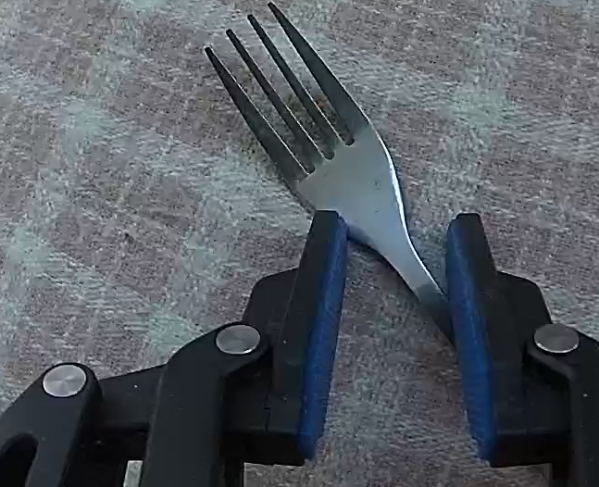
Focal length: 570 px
Give me the range from the camera to the spot at 1,18. -> 15.7 cm
Depth check: which is nearer the camera, the spot at 492,443 or the spot at 471,484? -> the spot at 492,443
How far does the camera sit from the spot at 420,455? -> 12.1 cm
the depth at the spot at 448,364? -> 12.2 cm
I'd like the distance from the camera to the spot at 419,381. -> 12.3 cm
Guess how far the spot at 478,97 is from the lens. -> 12.7 cm
